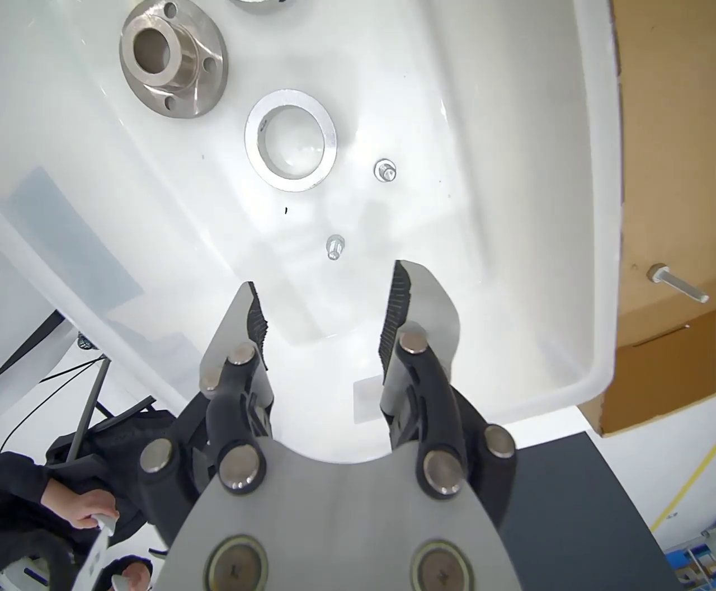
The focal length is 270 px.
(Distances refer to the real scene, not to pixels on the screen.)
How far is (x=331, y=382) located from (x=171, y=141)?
22.6 cm

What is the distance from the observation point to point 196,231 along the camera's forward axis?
18.5 centimetres

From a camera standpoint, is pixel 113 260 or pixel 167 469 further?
pixel 113 260

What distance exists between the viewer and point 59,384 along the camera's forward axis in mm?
1289

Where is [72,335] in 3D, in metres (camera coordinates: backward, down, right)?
(-0.336, 0.064, -0.350)

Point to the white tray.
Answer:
(560, 167)

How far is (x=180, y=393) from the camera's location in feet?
0.442

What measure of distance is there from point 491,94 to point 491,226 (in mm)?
77

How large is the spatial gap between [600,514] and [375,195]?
0.913m

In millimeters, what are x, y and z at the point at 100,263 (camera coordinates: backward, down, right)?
(-201, -18, -184)

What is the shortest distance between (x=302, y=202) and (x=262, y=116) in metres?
0.052

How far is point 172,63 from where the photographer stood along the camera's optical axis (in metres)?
0.117

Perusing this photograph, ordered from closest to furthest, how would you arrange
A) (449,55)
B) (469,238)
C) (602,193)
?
(602,193), (449,55), (469,238)

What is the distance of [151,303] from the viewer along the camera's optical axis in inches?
8.57

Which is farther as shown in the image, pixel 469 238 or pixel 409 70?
pixel 469 238

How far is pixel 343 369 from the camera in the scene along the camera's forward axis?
0.250 m

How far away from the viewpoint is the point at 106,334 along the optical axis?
11.1 centimetres

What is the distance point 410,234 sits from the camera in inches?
7.12
